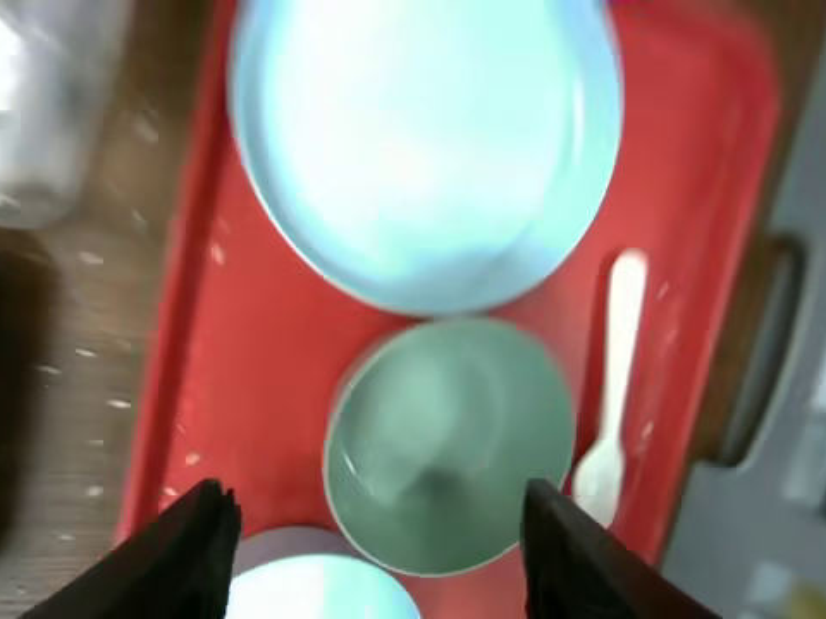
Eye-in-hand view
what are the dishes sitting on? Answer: a red tray
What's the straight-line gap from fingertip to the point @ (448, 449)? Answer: around 202mm
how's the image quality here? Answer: It's blurry and low in detail, with bright glare on the pale blue dish.
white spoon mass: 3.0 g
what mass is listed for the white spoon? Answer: 3.0 g
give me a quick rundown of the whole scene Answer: A red tray seen from above holds a large pale blue dish, a green bowl, a white spoon and another light-coloured dish partly cut off at the bottom. The tray is on a brown, shiny surface, with a grey object along the right and a clear or silvery item at top left. Two dark gripper fingers show at the bottom edge.
